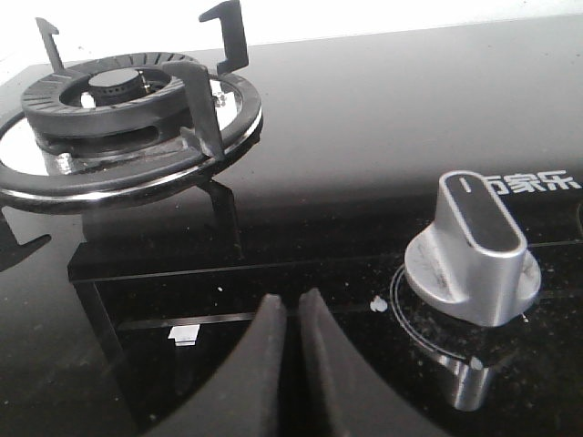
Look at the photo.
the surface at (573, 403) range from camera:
130 mm
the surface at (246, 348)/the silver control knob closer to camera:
The surface at (246, 348)
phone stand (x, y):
Phone stand not found
